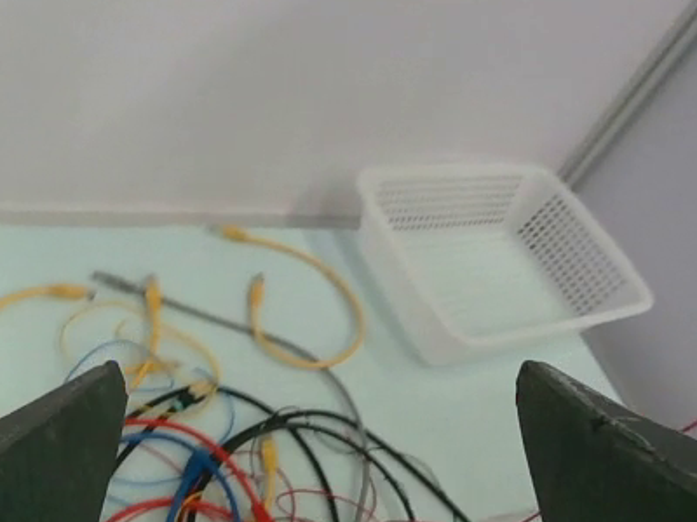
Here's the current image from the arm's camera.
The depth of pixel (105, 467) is 13 cm.
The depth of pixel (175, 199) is 80 cm.
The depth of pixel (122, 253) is 73 cm.
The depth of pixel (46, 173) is 71 cm.
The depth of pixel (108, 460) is 14 cm.
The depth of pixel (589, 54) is 86 cm.
